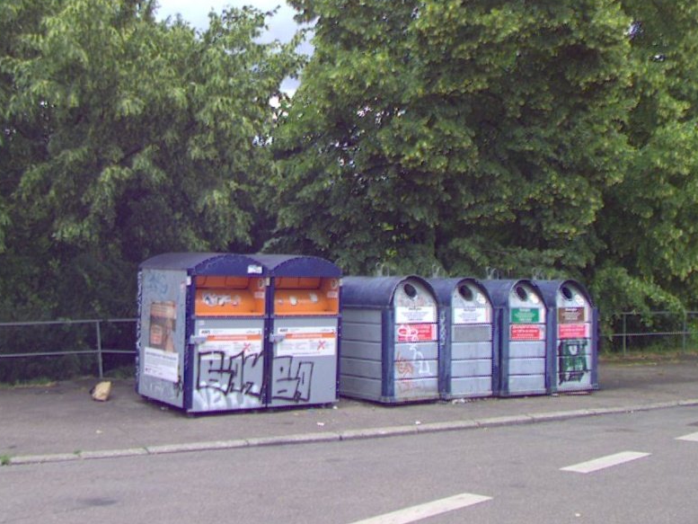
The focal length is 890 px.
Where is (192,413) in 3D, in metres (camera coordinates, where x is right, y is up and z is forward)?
(-1.87, -1.76, 10.55)

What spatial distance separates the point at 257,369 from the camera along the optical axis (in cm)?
1105

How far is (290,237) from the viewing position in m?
18.6

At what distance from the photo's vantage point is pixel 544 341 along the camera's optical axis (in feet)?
45.9

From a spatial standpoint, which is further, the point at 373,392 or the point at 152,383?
the point at 373,392

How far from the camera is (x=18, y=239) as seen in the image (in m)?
14.2

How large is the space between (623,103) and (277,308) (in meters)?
10.4

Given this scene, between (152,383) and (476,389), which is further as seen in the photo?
(476,389)

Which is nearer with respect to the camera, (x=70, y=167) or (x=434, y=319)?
(x=70, y=167)

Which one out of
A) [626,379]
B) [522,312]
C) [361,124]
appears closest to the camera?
[522,312]

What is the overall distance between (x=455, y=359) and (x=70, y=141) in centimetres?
625

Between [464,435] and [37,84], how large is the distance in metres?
6.44

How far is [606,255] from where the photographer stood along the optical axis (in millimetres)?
20905

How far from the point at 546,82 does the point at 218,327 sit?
40.3ft

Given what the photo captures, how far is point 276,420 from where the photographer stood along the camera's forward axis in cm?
1067

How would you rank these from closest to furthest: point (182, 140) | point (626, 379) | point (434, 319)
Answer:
point (182, 140) < point (434, 319) < point (626, 379)

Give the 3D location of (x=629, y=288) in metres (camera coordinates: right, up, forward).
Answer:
(5.49, -0.52, 19.58)

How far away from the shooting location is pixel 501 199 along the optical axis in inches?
698

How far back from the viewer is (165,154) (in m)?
11.8

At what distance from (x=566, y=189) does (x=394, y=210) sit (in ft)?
10.6

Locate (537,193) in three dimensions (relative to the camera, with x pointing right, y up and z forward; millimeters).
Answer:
(3361, 1210, 17613)

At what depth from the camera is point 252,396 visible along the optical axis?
36.2 feet

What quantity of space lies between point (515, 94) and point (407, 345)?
22.0ft
